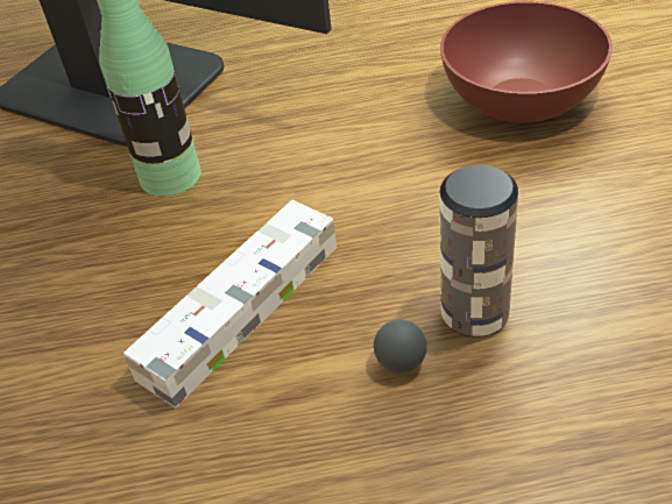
Operator: What's the z-distance of the monitor @ (x=195, y=68) from the camera, in metres? Digits only.
Robot: 0.953
Operator: I'm wondering how far the bowl @ (x=525, y=59) is from the spot at (x=169, y=447). I need it in metres. Digits only.
Robot: 0.541
Operator: distance from camera to the spot at (x=42, y=425), in metres? Digits only.
Robot: 0.646
Operator: Is it the case that the bowl @ (x=525, y=59) is closer to the camera than the can @ (x=476, y=248)? (Y/N)
Robot: N
Operator: is the spot at (x=36, y=85) behind the ball @ (x=400, y=346) depth-wise
(Y/N)
Robot: Y
Operator: Of the spot at (x=506, y=63) and the spot at (x=169, y=447), which has the smaller depth?
Robot: spot at (x=169, y=447)
Operator: The spot at (x=193, y=331) is how far from the camera, in metres? Digits only.
Robot: 0.649
Operator: Now find how far the can @ (x=476, y=248) is from the spot at (x=506, y=63). I need it in metres. Digits only.
Robot: 0.371
